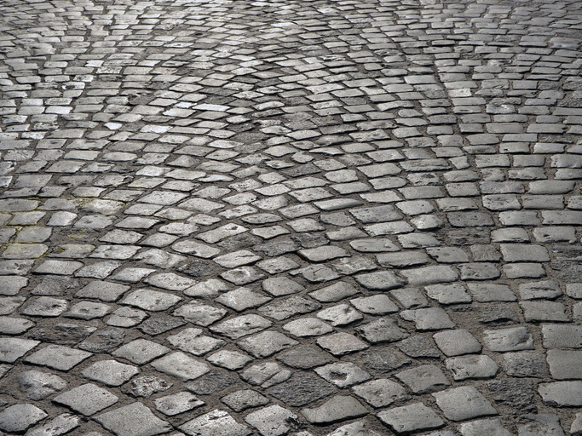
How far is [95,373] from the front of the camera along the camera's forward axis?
3249mm

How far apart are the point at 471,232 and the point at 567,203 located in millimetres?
707

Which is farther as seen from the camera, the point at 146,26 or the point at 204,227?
the point at 146,26

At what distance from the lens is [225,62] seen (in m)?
6.97

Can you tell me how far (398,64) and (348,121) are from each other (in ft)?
4.66

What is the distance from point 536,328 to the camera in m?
3.53

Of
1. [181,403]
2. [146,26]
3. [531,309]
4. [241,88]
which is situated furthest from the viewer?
[146,26]

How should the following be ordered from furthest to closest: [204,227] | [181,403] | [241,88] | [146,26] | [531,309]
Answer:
1. [146,26]
2. [241,88]
3. [204,227]
4. [531,309]
5. [181,403]

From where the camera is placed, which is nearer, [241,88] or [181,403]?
[181,403]

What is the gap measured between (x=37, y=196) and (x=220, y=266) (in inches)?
57.2

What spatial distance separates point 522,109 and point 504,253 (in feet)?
7.10

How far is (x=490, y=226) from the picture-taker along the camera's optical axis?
171 inches

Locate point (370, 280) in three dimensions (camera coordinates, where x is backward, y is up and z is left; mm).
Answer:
(-3865, -316, -399)

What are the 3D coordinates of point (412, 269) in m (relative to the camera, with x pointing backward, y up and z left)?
(-3.96, -0.27, -0.63)

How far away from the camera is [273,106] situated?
6.00 m

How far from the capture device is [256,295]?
12.3 feet

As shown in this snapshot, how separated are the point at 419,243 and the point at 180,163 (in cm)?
178

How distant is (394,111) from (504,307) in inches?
101

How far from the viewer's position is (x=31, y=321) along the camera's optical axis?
358cm

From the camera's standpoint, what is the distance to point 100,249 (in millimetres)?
4143

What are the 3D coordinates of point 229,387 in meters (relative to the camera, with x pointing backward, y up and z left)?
(-3.18, -0.71, 0.26)

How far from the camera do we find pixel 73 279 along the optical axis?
389cm

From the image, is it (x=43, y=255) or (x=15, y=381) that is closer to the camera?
(x=15, y=381)
